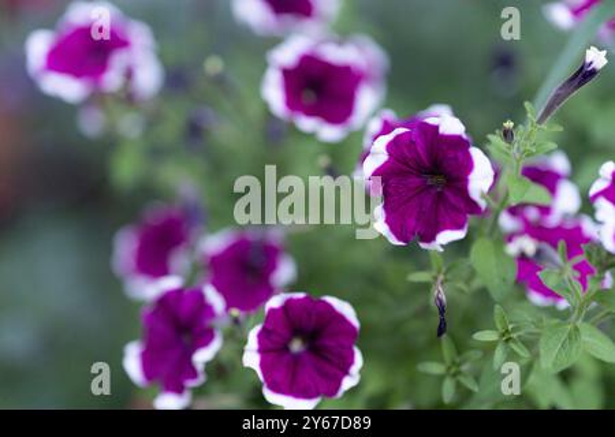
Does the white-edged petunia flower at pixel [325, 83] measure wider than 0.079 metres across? no
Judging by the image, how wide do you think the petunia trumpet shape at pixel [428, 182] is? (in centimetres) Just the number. 5.1
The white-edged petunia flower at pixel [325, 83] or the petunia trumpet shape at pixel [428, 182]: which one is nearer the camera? petunia trumpet shape
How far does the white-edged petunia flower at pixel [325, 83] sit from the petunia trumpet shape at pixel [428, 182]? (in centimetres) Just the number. 14.2
